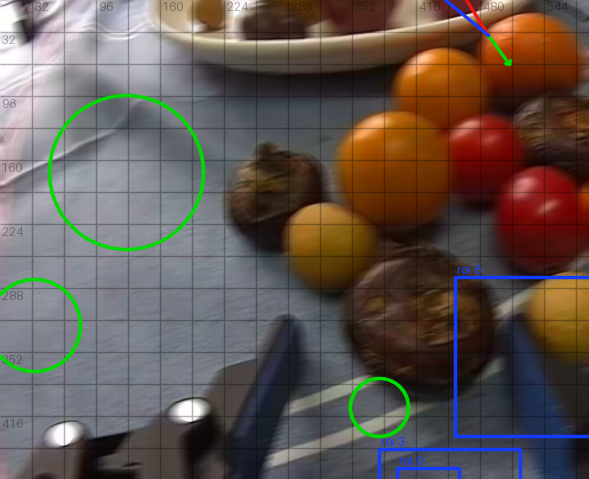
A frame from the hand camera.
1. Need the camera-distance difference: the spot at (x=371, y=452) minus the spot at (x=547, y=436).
Just about 1.6 in.
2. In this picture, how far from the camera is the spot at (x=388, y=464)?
The depth is 4.0 in.
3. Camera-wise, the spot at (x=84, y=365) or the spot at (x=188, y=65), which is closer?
The nearer one is the spot at (x=84, y=365).
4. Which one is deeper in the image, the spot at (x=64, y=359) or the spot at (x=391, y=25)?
I'd go with the spot at (x=391, y=25).
